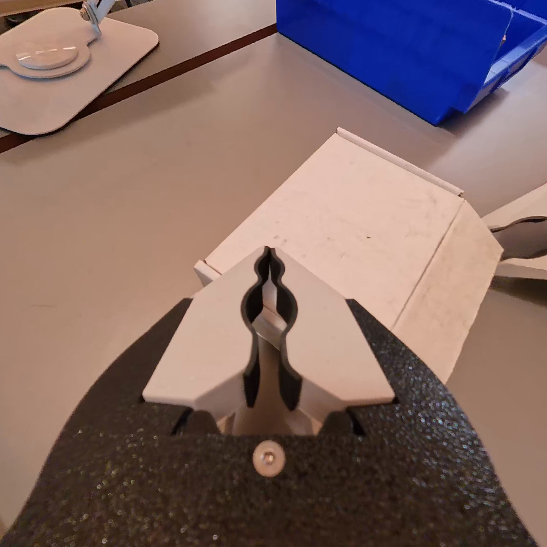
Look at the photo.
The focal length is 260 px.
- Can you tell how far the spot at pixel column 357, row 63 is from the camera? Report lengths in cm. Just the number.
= 32.4
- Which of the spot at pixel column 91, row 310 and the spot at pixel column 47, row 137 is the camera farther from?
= spot at pixel column 47, row 137
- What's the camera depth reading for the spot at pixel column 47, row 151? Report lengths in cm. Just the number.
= 24.8
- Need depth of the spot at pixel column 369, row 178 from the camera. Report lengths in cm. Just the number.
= 18.4
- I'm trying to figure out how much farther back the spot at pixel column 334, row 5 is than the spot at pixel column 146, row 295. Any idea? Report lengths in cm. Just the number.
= 11.0
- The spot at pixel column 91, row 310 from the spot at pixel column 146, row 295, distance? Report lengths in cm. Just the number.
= 3.8
